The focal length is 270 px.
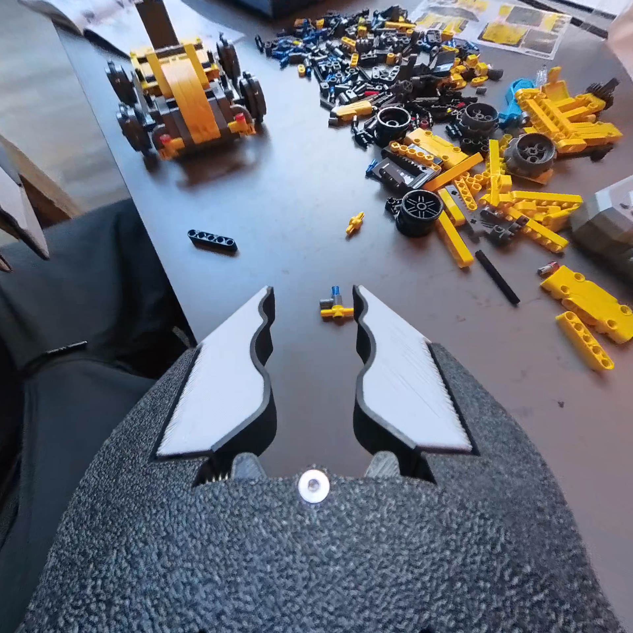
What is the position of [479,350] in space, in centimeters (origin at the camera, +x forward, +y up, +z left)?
(17.2, -2.2, -10.6)

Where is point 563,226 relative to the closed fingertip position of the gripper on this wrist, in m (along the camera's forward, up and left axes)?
(0.056, 0.057, -0.195)

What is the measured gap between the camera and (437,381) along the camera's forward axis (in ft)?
0.263

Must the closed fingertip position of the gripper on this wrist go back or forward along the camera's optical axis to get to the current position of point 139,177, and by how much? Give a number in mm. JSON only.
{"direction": "forward", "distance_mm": 93}

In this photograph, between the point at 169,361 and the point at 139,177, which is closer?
the point at 139,177

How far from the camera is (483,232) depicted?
0.210m

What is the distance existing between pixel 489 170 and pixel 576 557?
274mm

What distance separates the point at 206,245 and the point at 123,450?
179 mm

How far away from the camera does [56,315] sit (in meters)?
0.299

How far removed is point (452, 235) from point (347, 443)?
0.546ft

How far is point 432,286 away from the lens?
0.632ft

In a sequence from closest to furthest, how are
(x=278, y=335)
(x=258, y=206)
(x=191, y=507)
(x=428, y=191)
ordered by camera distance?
1. (x=191, y=507)
2. (x=278, y=335)
3. (x=428, y=191)
4. (x=258, y=206)

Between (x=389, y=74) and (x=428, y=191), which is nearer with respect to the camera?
(x=428, y=191)

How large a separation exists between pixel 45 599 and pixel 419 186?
260 mm

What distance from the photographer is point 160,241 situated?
21.5 centimetres

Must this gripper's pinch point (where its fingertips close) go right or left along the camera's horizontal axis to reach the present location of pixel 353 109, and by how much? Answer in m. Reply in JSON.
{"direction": "right", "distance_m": 0.038}

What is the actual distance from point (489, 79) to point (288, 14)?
0.285 m

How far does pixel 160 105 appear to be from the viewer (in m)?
0.223

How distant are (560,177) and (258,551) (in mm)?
336

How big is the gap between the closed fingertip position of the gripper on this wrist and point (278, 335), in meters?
0.046

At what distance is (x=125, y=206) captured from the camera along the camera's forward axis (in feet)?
1.315

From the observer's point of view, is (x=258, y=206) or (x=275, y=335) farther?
(x=258, y=206)

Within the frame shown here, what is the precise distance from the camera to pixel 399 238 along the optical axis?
0.211 metres

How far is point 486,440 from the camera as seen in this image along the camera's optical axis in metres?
0.064

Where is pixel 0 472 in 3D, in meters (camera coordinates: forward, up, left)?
(0.218, -0.128, 0.259)

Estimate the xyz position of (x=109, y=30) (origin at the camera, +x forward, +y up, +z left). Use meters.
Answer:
(0.340, 0.366, 0.265)

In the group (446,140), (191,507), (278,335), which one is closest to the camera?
(191,507)
